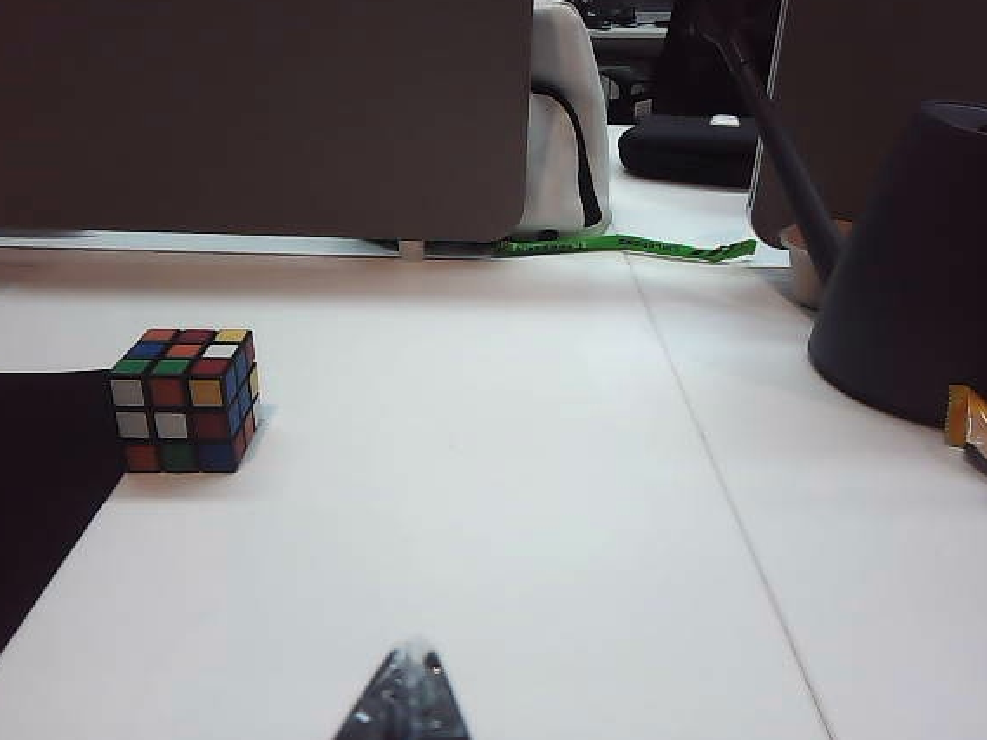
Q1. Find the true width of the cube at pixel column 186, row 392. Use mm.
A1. 73 mm

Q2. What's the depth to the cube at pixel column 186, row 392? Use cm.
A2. 39.3 cm

